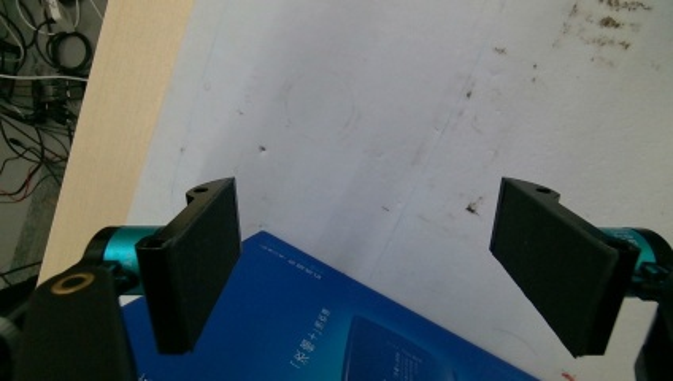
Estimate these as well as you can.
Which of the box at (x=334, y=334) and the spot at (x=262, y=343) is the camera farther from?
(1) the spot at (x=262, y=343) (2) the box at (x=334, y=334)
(2)
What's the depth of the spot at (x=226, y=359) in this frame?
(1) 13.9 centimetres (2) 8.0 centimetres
(1)
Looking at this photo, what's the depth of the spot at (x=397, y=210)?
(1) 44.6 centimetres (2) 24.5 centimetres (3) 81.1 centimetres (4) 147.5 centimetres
(2)
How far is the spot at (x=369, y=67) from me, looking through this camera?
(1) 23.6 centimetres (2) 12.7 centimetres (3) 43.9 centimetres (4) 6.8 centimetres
(1)
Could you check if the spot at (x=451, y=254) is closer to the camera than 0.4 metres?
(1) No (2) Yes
(2)
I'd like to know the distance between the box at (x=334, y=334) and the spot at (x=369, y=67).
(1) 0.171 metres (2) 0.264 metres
(1)
